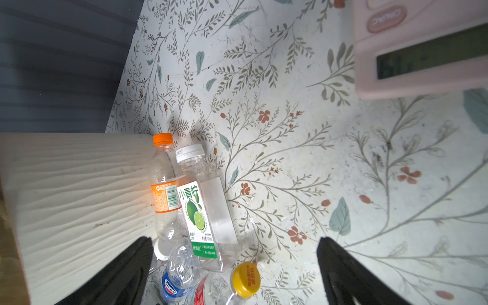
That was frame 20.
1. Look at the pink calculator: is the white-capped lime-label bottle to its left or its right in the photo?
left
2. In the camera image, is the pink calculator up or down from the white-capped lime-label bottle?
up
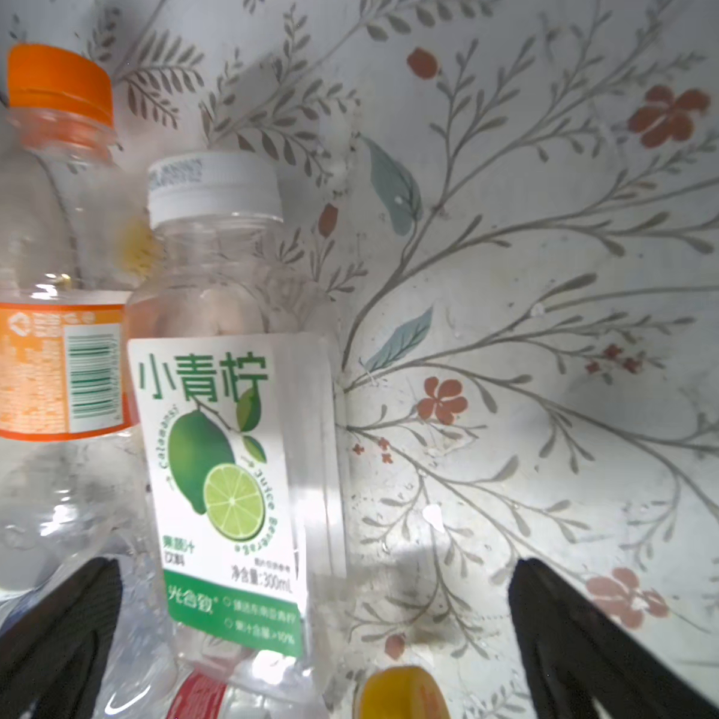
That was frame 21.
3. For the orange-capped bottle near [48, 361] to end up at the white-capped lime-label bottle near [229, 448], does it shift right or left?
right
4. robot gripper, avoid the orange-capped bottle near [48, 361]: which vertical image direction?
down
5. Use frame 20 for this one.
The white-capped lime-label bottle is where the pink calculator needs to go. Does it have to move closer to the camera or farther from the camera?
farther
